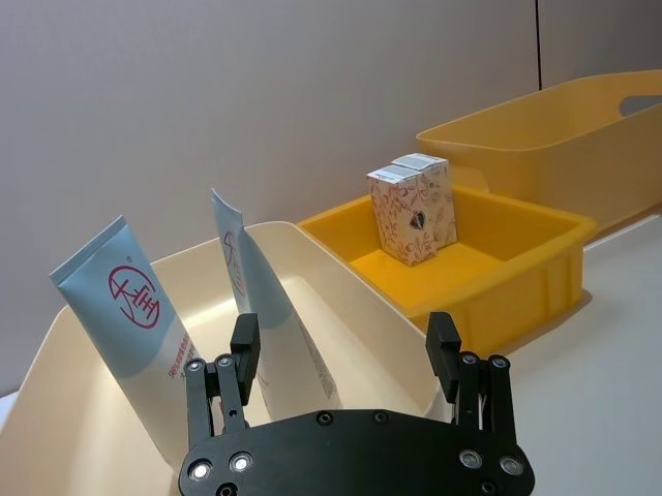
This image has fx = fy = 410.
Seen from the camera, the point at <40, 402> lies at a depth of 300 mm.
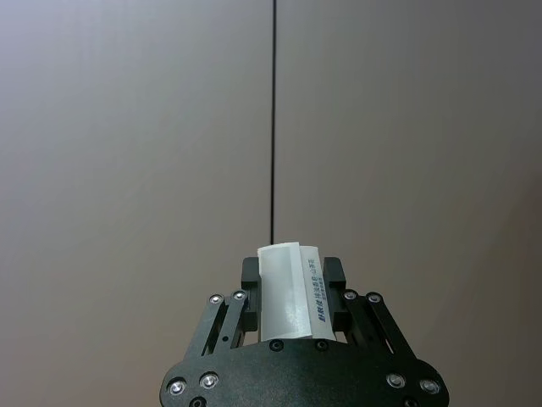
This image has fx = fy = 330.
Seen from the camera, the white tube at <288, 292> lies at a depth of 156 mm.
